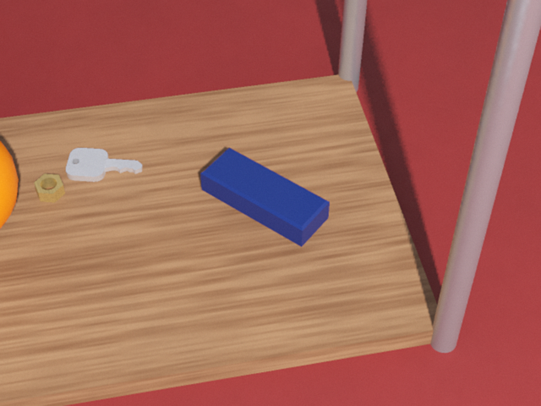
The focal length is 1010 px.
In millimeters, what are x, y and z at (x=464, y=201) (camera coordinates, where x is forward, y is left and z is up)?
(387, -74, 0)

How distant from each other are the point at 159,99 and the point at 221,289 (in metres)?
0.134

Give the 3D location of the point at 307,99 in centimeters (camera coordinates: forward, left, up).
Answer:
(55.4, -2.0, 5.7)

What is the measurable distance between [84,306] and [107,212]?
0.057 meters

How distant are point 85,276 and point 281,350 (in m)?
0.100

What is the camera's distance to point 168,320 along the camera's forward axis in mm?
456

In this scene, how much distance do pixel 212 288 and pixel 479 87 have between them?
0.211 meters

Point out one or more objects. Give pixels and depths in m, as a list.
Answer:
- block (265,196): 0.487 m

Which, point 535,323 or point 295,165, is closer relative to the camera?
point 535,323

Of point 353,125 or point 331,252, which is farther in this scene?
point 353,125

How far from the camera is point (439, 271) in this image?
490 mm

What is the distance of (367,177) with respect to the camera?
0.516 metres

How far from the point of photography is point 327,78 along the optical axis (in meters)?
0.566

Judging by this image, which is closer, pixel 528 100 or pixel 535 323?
pixel 535 323

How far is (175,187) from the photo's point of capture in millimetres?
510

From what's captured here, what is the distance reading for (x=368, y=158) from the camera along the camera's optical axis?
525mm

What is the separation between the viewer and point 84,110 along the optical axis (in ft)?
1.794

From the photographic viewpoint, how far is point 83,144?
530 millimetres
